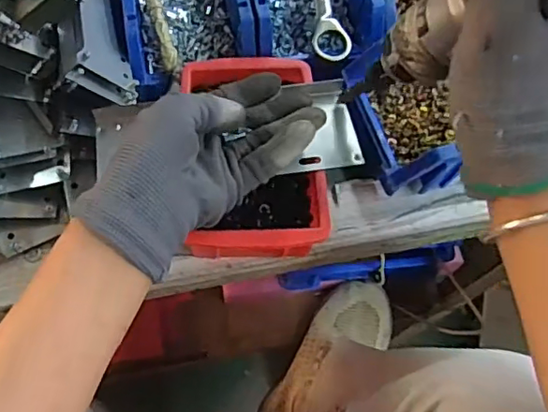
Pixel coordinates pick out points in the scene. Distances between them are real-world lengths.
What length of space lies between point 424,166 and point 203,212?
16.4 centimetres

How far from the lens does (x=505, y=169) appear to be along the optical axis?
0.265 m

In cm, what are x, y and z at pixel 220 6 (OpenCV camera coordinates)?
(-4.7, -17.7, 47.0)

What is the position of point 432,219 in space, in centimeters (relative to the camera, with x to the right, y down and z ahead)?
(11.2, 0.7, 43.2)

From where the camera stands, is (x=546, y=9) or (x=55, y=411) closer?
(x=546, y=9)

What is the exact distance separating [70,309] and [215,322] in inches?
19.38

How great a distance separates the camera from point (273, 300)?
0.781m

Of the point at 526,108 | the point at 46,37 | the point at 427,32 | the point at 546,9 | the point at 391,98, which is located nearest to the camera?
the point at 546,9

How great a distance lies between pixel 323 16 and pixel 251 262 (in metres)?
0.210

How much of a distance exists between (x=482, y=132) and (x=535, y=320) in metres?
0.095

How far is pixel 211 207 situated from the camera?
32.6cm

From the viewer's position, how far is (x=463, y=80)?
0.842 feet

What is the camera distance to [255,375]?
44.03 inches

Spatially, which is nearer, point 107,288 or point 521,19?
point 521,19

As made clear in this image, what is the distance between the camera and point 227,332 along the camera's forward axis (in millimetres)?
764

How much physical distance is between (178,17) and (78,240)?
0.257 metres

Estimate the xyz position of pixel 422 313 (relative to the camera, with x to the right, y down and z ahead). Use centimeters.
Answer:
(18.4, 13.3, 78.1)

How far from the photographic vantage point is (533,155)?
26.0 centimetres

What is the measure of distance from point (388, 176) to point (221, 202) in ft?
0.449

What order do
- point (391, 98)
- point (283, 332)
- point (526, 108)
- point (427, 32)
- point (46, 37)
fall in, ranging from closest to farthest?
point (526, 108)
point (427, 32)
point (46, 37)
point (391, 98)
point (283, 332)

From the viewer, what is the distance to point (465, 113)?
26.8 cm

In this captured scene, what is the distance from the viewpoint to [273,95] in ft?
1.229

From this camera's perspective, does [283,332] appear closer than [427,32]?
No
